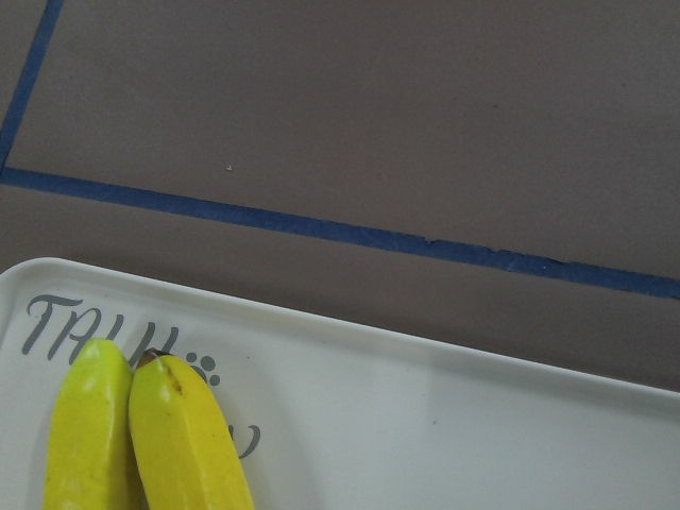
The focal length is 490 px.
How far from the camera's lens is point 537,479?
8.56 inches

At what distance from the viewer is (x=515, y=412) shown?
0.224 m

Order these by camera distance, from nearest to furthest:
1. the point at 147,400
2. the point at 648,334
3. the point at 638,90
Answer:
the point at 147,400, the point at 648,334, the point at 638,90

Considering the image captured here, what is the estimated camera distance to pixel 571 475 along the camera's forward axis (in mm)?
217

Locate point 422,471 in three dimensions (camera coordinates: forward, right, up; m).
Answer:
(0.221, 0.037, -0.095)

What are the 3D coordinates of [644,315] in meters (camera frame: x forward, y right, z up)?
(0.232, 0.143, -0.027)

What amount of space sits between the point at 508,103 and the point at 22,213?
0.263 m

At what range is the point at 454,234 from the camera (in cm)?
24.6

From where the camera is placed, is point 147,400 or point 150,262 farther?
point 150,262

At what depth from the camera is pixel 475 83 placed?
264mm

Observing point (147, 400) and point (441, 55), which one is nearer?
point (147, 400)

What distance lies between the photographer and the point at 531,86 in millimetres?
261

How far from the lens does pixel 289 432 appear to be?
0.748ft

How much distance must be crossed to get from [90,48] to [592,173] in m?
0.283

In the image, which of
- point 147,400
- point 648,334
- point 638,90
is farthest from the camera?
point 638,90

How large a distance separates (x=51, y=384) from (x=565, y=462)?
9.52 inches

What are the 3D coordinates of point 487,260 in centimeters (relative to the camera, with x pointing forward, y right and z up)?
(24.2, 7.2, -0.1)

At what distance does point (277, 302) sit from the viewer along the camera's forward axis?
243 mm

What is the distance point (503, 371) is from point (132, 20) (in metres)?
0.277

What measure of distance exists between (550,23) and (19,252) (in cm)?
30.8

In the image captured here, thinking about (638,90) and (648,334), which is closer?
(648,334)

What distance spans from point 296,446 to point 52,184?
7.40 inches

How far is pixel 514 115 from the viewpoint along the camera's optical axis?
258 mm
